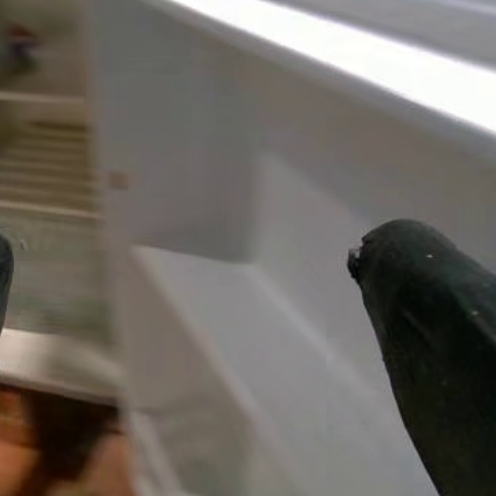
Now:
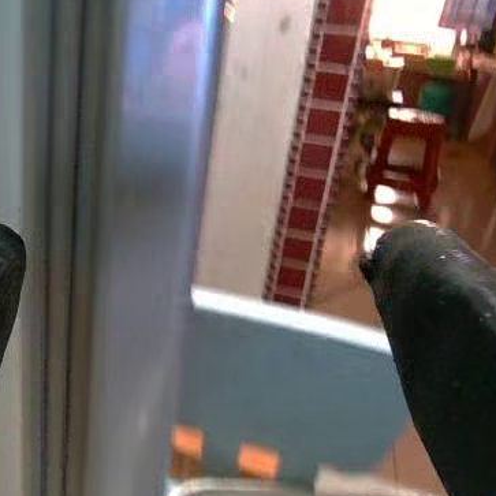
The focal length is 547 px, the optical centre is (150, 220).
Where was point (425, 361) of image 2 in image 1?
on the gripper
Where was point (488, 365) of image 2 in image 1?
on the gripper
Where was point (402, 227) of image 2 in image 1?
on the gripper
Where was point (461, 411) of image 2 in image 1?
on the gripper
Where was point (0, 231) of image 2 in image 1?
on the gripper
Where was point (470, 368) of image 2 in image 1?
on the gripper
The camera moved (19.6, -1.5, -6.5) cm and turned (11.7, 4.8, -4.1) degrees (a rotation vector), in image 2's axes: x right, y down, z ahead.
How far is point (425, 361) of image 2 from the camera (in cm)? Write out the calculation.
Match in image 1: it moves with the camera, so can't triangulate
Depth by eye ~ 8.2 cm
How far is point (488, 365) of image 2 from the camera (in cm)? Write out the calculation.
Match in image 1: it moves with the camera, so can't triangulate
Depth by eye ~ 6.7 cm
